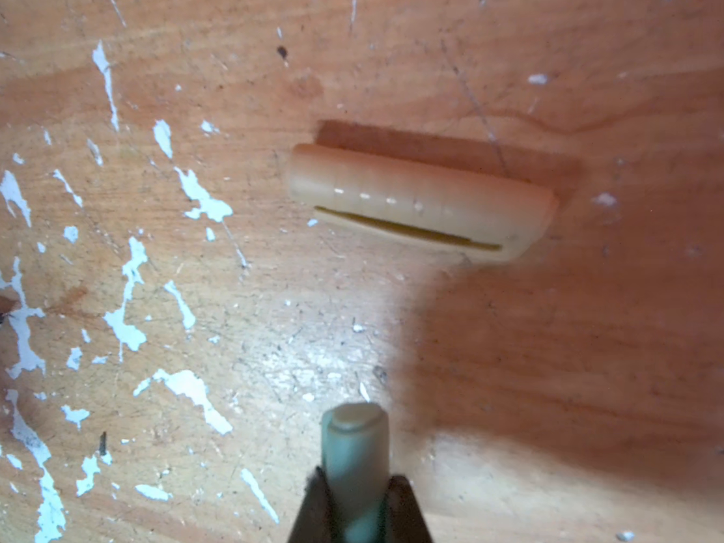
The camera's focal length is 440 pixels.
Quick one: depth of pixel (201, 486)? 152 mm
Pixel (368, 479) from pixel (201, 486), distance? 89 mm
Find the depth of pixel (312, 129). 108 mm
